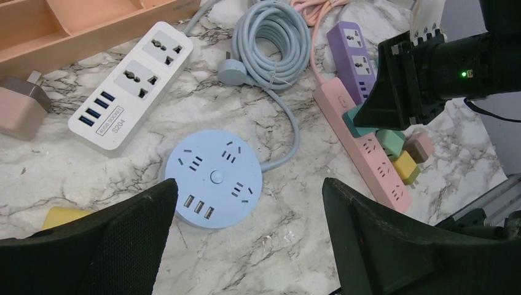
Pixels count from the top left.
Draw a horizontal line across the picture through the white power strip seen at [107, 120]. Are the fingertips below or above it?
below
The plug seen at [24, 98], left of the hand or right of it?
left
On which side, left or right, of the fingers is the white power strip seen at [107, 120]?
left
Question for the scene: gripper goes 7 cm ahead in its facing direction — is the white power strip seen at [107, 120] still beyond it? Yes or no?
yes
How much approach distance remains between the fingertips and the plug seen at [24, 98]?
96 mm
